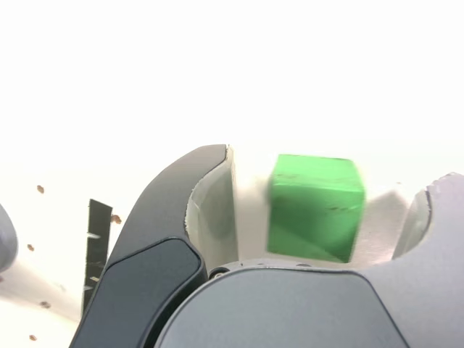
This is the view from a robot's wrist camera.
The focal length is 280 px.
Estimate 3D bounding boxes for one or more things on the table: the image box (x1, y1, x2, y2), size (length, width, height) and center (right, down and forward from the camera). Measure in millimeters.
1. green cube: [268, 154, 365, 262]; [40, 40, 41]; [41, 14, 149] mm

